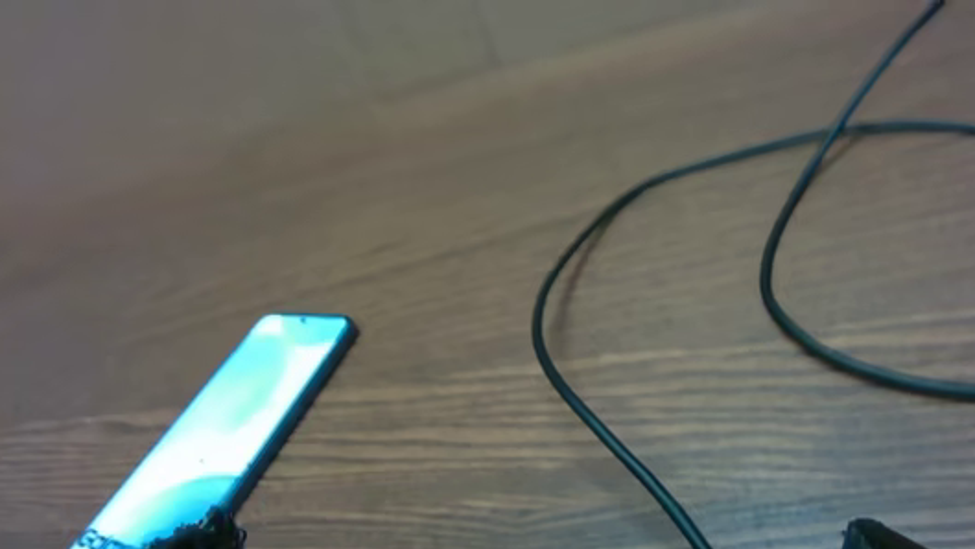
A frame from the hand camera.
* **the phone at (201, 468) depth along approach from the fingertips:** 157 millimeters
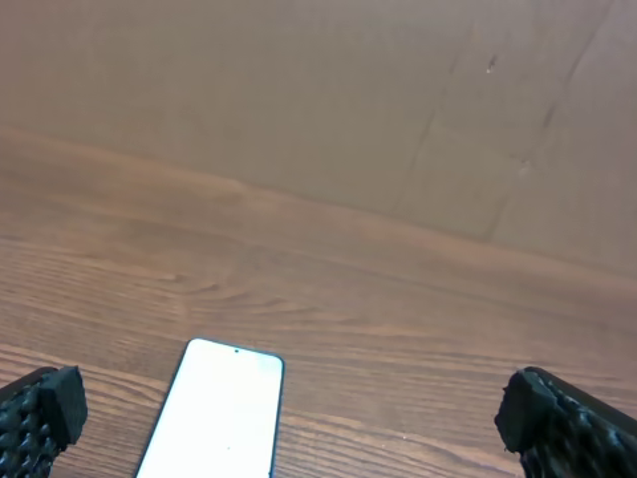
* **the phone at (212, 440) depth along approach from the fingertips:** 109 millimeters
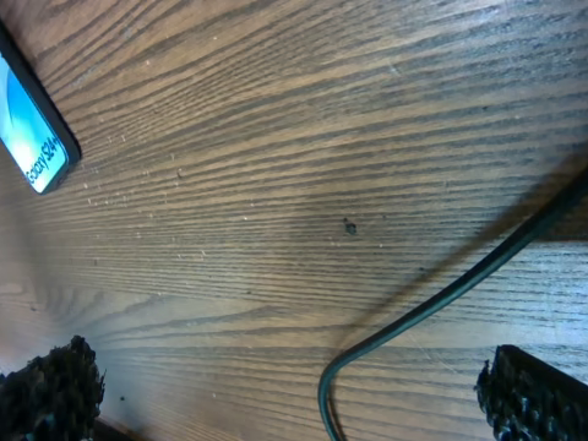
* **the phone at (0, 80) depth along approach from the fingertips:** 164 millimeters
